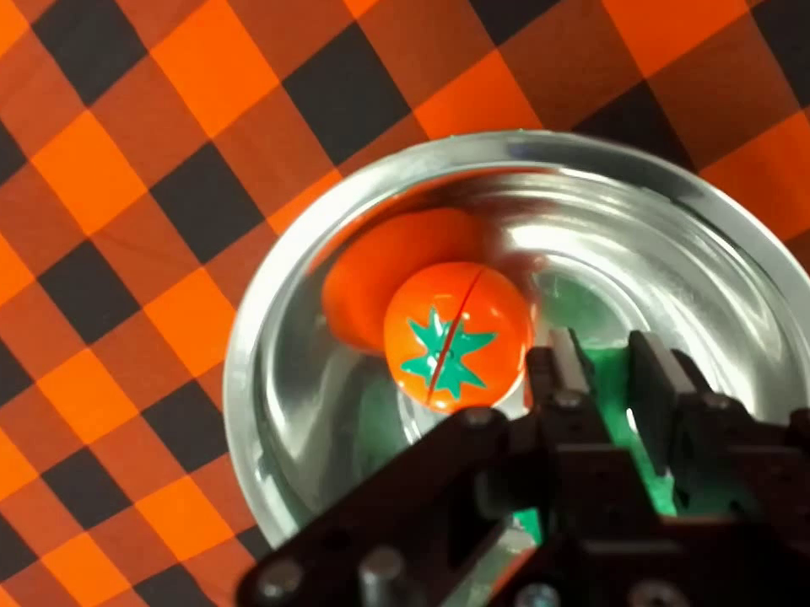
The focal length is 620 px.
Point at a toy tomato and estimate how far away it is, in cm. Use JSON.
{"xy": [459, 317], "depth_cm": 22.0}
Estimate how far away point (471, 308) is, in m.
0.220
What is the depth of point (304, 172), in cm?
26.0
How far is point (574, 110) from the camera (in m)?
0.234
